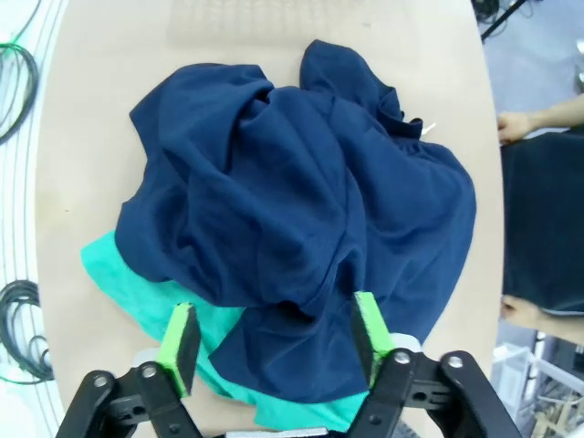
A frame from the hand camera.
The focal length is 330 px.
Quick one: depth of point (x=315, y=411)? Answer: Approx. 28.4 centimeters
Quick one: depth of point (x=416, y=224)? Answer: Approx. 25.6 centimeters
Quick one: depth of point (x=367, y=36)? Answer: Approx. 35.6 centimeters
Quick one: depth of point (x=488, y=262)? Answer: Approx. 38.2 centimeters
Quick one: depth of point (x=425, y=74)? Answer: Approx. 36.7 centimeters
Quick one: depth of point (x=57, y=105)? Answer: Approx. 31.2 centimeters
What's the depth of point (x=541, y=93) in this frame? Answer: Approx. 138.8 centimeters
